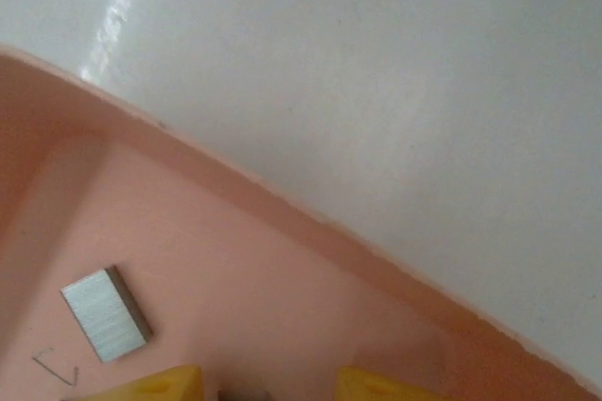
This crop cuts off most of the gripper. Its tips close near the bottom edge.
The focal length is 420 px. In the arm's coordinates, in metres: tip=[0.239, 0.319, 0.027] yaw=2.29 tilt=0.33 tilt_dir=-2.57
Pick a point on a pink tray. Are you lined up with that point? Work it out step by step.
Pink tray: at (58, 183)
Going straight down, the gripper lands at: (267, 371)
Gap right in the picture ≈ -0.048 m
Gap up in the picture ≈ 0.045 m
Picture right, in the arm's axes = (cos(yaw), sin(yaw)) = (cos(2.29), sin(2.29)) = (-0.659, 0.752)
Picture up, in the arm's axes = (-sin(yaw), cos(yaw)) = (-0.752, -0.659)
Move = gap right * picture right + gap up * picture up = -0.048 * (-0.659, 0.752) + 0.045 * (-0.752, -0.659) = (-0.002, -0.066) m
New position = tip + move = (0.239, 0.319) + (-0.002, -0.066) = (0.237, 0.253) m
Length of the move = sqrt((-0.002)^2 + (-0.066)^2) = 0.066 m
Lined up (within 0.02 m)? 0.066 >= 0.02, so no
